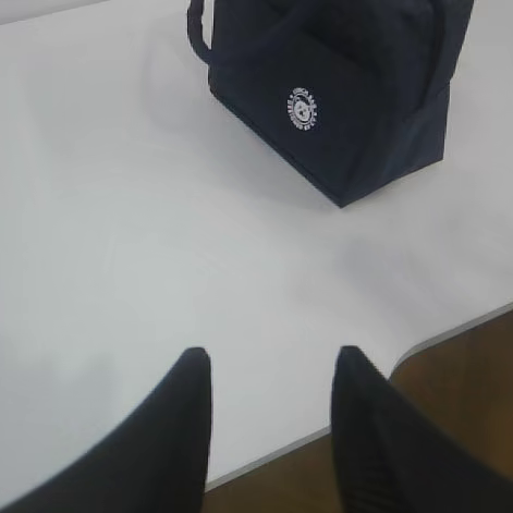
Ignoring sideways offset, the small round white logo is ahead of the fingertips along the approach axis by 35.0 cm.
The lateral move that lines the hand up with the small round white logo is 2.8 cm to the right.
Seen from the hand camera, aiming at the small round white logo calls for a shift up.
